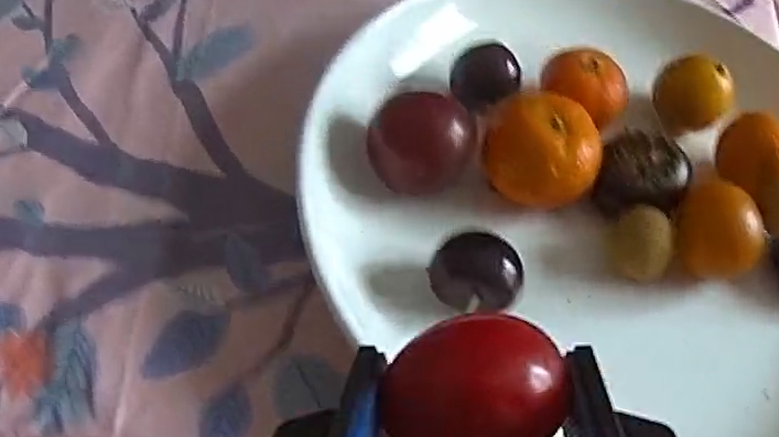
1. To tow the round orange citrus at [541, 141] toward the nearer side edge of the picture, do you pull it left?
No.
2. If you swept your gaze across the photo from one side edge to the other, which edge, right or left, should you start from to reach the white plate at [768, 389] as early as possible?
Right.
3. If someone viewed this photo upside down, would the red tomato at [474, 394] look lower than the round orange citrus to them?
No.
4. Does the red tomato at [474, 394] fall short of being as far from the camera as the round orange citrus?
Yes.
